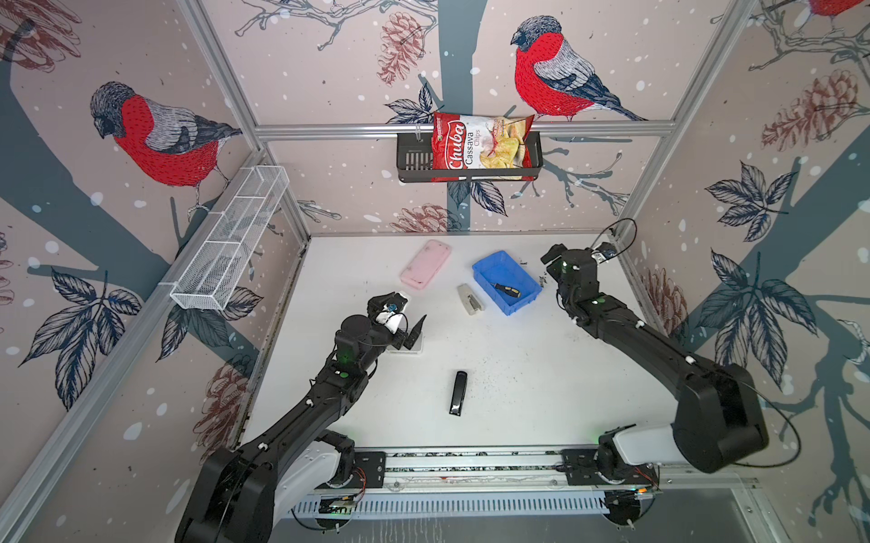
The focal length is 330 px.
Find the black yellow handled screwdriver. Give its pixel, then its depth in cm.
(513, 292), 103.6 cm
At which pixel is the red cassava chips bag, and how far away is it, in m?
(461, 141), 0.891 m
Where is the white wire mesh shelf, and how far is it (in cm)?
(214, 272), 72.5 cm
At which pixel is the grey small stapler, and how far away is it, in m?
(471, 304), 1.002 m
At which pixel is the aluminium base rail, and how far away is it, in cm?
(540, 469), 76.0 cm
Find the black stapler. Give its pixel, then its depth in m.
(456, 406), 0.810 m
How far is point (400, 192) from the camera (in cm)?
113.9
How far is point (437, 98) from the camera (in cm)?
91.3
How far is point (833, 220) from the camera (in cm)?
56.0
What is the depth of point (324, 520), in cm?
69.5
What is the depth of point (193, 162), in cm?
75.2
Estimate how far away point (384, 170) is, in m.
1.08
